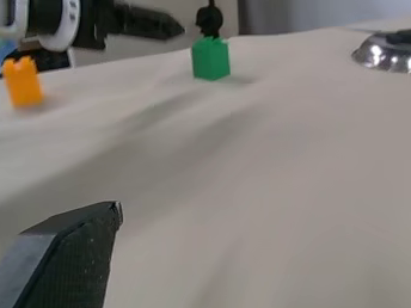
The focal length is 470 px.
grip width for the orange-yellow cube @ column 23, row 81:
1.4in
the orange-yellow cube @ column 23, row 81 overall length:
2.1in
